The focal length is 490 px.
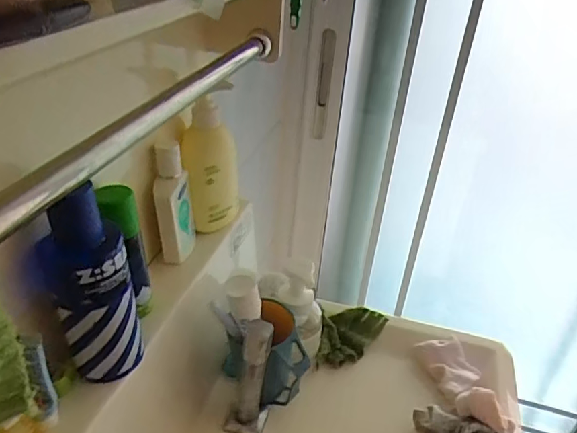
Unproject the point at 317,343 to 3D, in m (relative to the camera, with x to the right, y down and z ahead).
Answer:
(0.037, 0.162, 0.630)

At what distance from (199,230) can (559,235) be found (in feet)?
4.498

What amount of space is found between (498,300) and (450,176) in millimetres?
635

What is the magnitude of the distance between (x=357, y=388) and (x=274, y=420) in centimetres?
11.9

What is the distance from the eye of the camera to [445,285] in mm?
1566

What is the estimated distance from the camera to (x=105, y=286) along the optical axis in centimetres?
36.3

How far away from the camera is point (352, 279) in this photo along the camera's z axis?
184.0 cm

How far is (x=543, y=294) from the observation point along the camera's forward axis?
5.531ft

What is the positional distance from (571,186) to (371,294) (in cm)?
76.2

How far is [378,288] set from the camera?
5.907 ft

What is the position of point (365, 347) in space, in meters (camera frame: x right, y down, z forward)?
(0.104, 0.176, 0.657)

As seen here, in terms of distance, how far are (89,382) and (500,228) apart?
4.168 feet

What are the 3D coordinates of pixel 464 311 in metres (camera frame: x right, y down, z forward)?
(0.593, 0.320, 1.625)

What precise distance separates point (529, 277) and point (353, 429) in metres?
1.277

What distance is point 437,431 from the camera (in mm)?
530

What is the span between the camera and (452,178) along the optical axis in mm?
1184

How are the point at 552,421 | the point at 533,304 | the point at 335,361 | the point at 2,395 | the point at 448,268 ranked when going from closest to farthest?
1. the point at 2,395
2. the point at 335,361
3. the point at 552,421
4. the point at 448,268
5. the point at 533,304

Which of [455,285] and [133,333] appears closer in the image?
[133,333]

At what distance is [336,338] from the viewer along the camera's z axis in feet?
2.124

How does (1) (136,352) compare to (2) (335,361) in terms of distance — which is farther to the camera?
(2) (335,361)

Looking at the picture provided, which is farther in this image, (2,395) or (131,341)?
(131,341)

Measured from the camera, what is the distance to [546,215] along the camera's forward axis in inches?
57.66

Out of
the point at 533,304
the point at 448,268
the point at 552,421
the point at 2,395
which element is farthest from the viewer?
the point at 533,304
